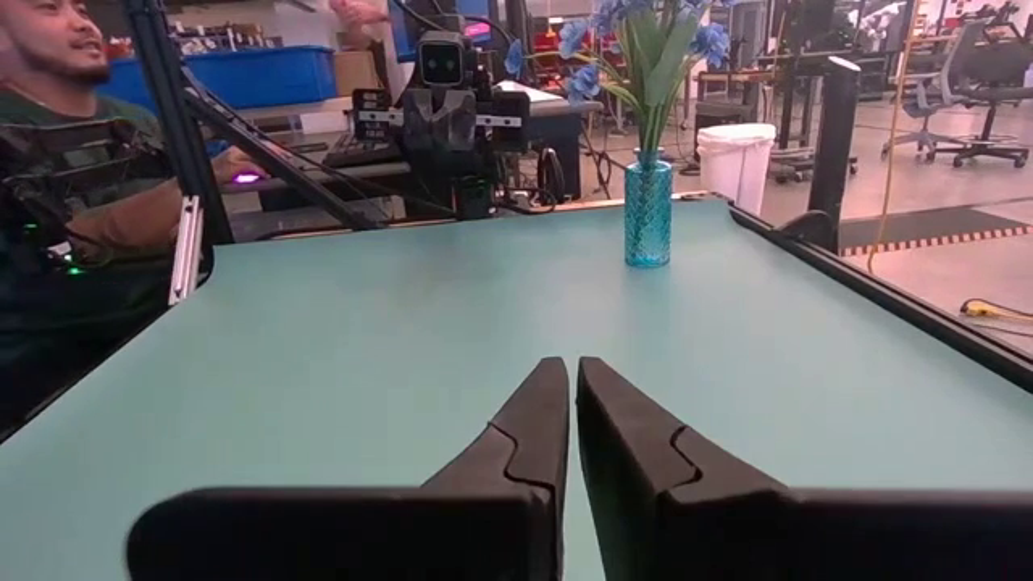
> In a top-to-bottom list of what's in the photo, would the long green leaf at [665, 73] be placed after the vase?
No
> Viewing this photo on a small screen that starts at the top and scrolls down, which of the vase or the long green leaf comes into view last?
The vase
